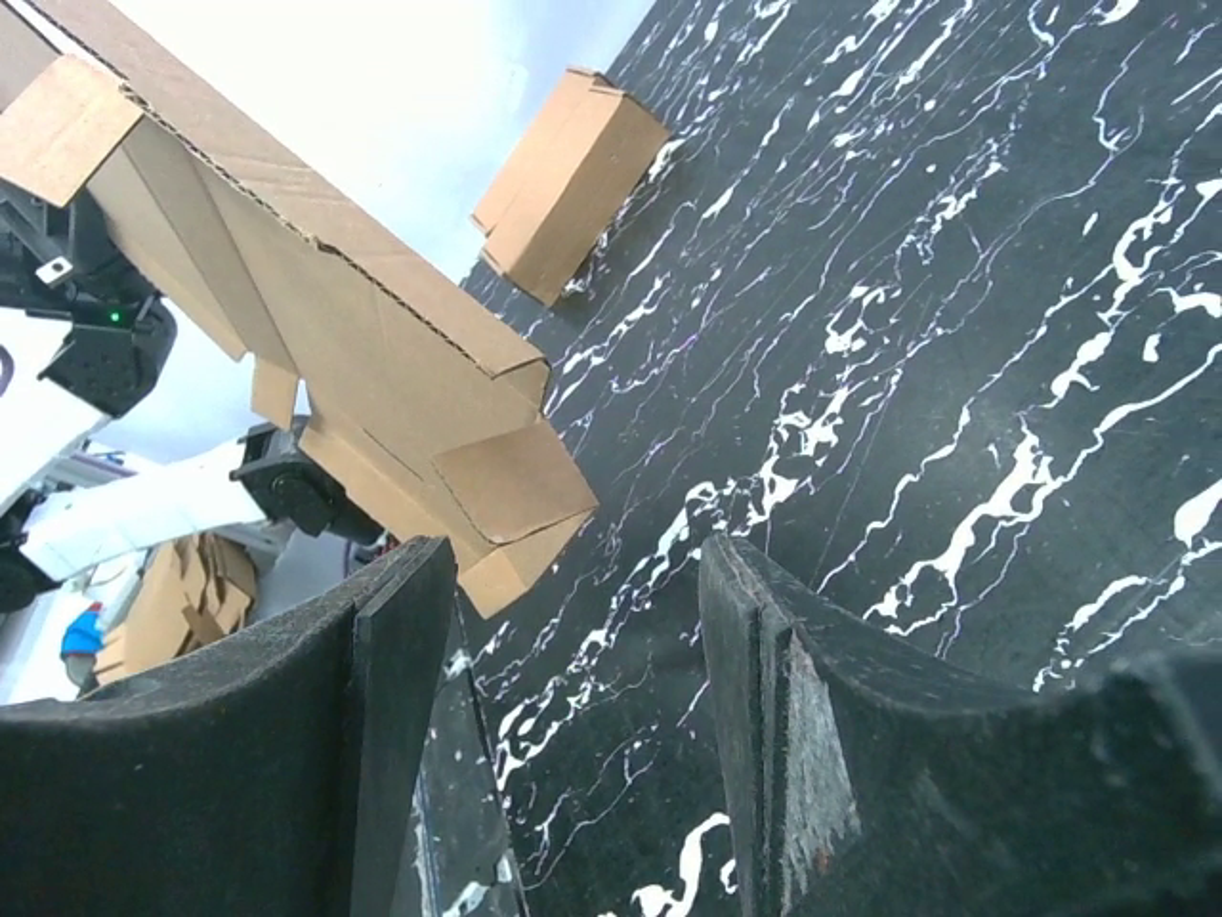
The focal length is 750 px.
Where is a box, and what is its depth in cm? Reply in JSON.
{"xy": [583, 153], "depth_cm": 62.3}
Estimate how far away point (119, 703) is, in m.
0.066
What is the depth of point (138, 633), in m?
1.174
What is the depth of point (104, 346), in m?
0.510
